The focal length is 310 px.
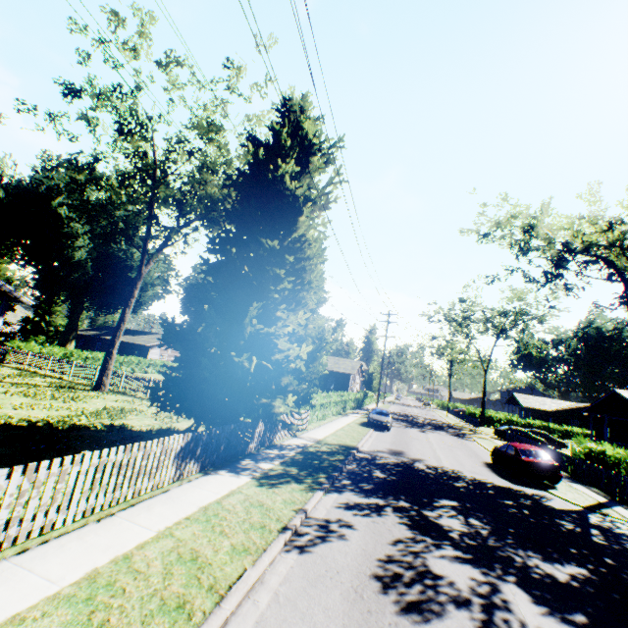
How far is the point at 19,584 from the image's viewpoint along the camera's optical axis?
4180 millimetres

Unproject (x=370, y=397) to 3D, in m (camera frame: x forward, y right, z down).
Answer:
(54.47, 9.79, 14.55)

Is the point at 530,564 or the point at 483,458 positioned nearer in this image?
the point at 530,564

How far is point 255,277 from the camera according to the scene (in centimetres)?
1195

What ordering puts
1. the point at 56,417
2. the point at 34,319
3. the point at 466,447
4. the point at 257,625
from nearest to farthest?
the point at 257,625, the point at 56,417, the point at 466,447, the point at 34,319

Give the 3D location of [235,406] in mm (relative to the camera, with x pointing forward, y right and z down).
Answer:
(12648, -3142, 3735)

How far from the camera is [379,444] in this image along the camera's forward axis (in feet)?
63.0

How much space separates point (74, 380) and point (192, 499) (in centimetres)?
2227

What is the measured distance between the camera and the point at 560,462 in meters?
20.8

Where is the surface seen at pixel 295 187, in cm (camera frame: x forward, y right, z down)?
(1248, -72, -501)

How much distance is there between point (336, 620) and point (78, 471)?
16.9 ft

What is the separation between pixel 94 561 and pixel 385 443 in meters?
17.9

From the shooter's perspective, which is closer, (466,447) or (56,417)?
(56,417)

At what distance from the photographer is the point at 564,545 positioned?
29.0ft

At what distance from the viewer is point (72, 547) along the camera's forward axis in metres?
5.09

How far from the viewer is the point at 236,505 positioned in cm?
754

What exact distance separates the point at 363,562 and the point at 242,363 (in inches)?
254

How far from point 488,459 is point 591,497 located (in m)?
6.37

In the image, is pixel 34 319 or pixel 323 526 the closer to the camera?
pixel 323 526

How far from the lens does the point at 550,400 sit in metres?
59.4

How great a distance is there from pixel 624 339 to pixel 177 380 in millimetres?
102076

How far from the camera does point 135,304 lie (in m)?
46.7

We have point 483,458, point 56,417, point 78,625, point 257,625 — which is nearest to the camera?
point 78,625
